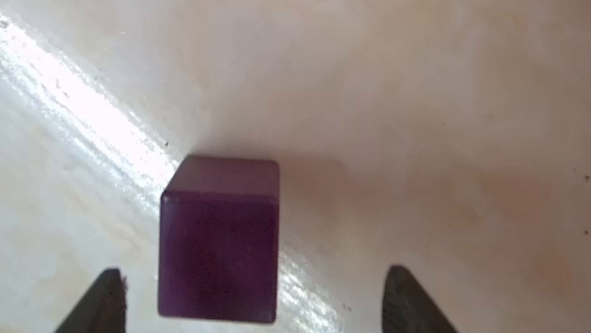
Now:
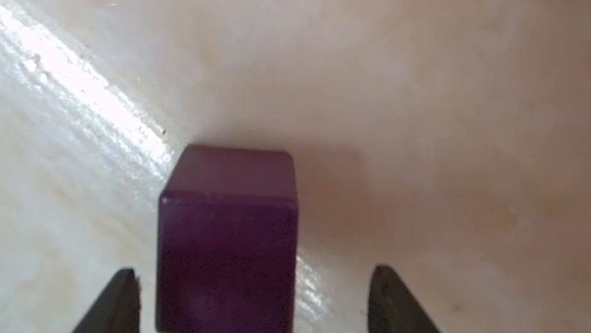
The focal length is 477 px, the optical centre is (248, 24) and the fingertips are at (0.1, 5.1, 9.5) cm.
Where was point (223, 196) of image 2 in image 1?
[215, 195]
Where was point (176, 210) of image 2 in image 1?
[175, 207]
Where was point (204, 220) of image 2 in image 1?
[199, 216]
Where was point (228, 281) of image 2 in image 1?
[219, 269]
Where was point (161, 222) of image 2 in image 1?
[162, 219]
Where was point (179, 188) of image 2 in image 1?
[178, 189]
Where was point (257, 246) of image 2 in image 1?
[244, 238]
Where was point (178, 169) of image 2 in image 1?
[178, 174]
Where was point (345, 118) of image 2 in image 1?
[325, 130]
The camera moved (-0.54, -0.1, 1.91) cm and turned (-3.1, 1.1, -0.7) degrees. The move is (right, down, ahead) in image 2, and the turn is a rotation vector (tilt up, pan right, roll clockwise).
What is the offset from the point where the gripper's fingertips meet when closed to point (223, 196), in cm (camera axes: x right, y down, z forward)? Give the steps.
Match in image 1: (215, 195)
Lens distortion: small
Without the rotation = (215, 195) rotated by (3.1, -1.1, 0.7) degrees = (205, 166)
Parallax in y = 166 − 196 = -30 px
Pixels from centre = 166 − 24 = 142 px
Depth = (focal length × move down − pixels from centre × move ahead) / parallax = (477 × (-0.1) − 142 × 1.91) / (-30) = (-47.7 − 271.22) / (-30) = -318.92 / (-30) = 10.6 cm
Right of the camera ≈ -0.5 cm
Down from the camera ≈ 3.6 cm
Offset = (right, down, depth) − fingertips = (-0.5, 3.6, 10.6) − (0.1, 5.1, 9.5) = (-0.6, -1.5, 1.1) cm
Between the fingers? no
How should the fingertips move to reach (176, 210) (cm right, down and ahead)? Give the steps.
Match in image 1: (175, 207)
Lens distortion: small
Without the rotation = (175, 207) rotated by (3.1, -1.1, 0.7) degrees = (165, 178)
Parallax in y = 178 − 210 = -32 px
Pixels from centre = 178 − 24 = 154 px
Depth = (focal length × move down − pixels from centre × move ahead) / parallax = (477 × (-0.1) − 154 × 1.91) / (-32) = (-47.7 − 294.14) / (-32) = -341.84 / (-32) = 10.7 cm
Right of the camera ≈ -1.6 cm
Down from the camera ≈ 3.9 cm
Offset = (right, down, depth) − fingertips = (-1.6, 3.9, 10.7) − (0.1, 5.1, 9.5) = (-1.7, -1.2, 1.2) cm
Between the fingers? no
